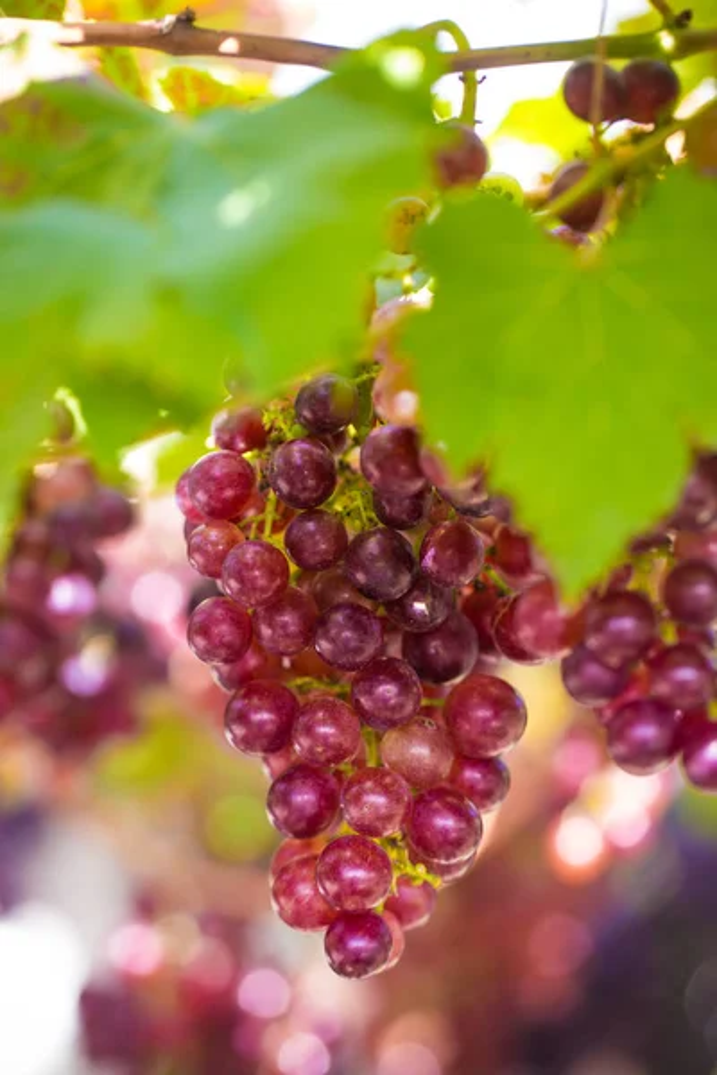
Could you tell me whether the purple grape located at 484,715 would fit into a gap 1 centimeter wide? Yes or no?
no

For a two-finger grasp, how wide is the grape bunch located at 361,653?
9 centimeters

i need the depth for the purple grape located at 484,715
42 centimeters

